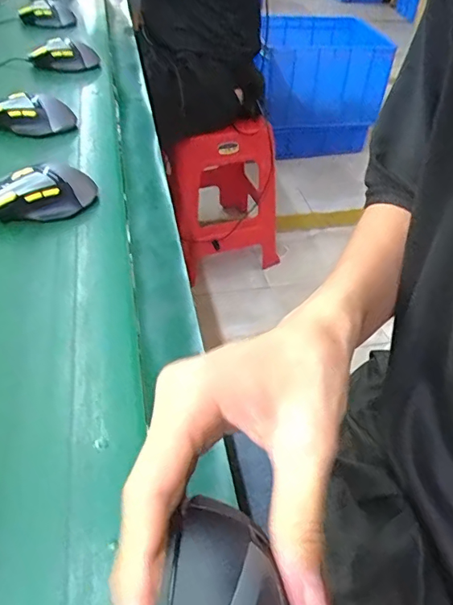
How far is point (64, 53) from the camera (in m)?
0.87
